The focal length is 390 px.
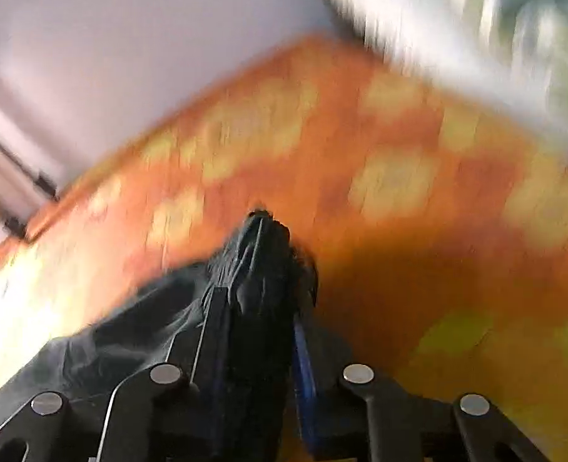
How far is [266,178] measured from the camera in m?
0.331

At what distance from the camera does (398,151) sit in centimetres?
28.1

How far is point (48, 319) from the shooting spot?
1.092 ft

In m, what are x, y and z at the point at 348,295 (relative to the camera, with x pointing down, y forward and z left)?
(0.038, 0.221, -0.037)

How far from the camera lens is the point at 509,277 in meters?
0.179

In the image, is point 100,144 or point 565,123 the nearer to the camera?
point 565,123

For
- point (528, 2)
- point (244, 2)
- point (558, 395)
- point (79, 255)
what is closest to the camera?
point (558, 395)

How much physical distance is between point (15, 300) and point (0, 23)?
14.94 inches

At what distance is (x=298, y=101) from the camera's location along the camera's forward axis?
399 mm

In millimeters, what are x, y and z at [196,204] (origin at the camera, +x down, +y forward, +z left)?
(-24, 351, 80)

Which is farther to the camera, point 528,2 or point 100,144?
point 100,144

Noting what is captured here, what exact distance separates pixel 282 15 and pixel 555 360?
1.792 ft

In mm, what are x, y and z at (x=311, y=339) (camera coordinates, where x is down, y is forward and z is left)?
(29, 99, -8)

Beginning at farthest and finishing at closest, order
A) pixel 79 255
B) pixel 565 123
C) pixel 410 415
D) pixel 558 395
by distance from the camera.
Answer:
pixel 79 255
pixel 565 123
pixel 558 395
pixel 410 415

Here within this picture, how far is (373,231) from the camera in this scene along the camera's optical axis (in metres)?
0.243

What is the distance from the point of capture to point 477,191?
8.75 inches

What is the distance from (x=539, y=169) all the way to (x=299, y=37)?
44.3 cm

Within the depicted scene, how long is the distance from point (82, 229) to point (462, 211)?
0.413 meters

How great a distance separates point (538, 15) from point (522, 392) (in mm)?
256

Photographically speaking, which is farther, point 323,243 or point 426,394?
point 323,243

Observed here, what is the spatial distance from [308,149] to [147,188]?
196mm

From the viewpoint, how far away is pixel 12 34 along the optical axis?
384mm

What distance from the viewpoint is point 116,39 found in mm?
451
